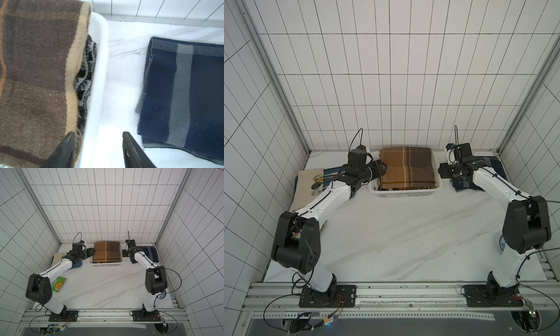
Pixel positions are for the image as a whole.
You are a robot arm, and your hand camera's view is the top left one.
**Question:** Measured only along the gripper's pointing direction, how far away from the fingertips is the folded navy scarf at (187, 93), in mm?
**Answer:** 107

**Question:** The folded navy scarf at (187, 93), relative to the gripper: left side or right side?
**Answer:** right

